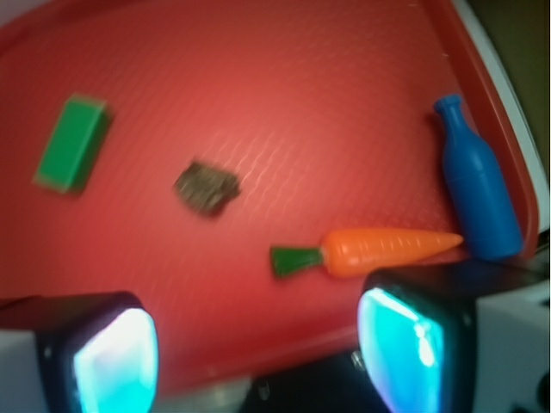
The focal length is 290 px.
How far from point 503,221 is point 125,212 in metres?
0.242

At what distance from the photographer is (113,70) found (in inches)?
7.95

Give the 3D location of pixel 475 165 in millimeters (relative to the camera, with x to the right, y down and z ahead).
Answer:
(134, -28, 169)

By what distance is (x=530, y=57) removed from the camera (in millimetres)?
199

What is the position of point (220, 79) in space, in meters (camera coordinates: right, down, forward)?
(-0.030, -0.095, 0.203)

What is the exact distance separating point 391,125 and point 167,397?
239 mm

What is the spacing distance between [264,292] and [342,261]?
0.054 meters

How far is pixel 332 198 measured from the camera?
0.638ft

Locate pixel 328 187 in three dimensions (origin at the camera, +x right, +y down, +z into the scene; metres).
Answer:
(0.046, -0.016, 0.195)

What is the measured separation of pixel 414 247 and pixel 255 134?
129mm

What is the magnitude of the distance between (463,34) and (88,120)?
282mm

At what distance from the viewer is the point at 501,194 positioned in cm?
16.5

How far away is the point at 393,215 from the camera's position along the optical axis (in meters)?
0.194

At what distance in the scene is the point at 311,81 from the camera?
0.205 metres

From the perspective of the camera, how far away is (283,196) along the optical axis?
0.194m

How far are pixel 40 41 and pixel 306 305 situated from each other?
0.285 metres

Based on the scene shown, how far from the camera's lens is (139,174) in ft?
0.634

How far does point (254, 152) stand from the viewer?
19.7 centimetres
